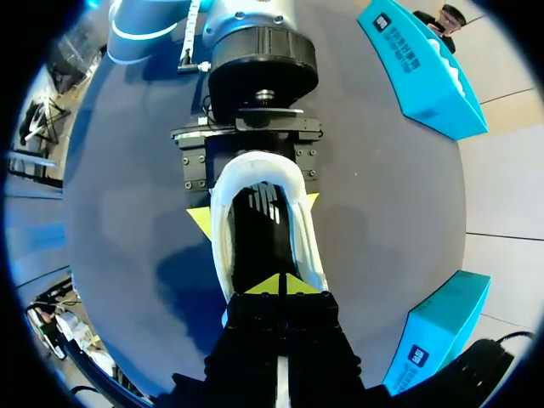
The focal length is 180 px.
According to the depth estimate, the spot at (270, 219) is 16.6 cm from the camera.
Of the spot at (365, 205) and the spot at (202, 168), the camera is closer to the spot at (202, 168).
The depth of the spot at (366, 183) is 23.3 cm.
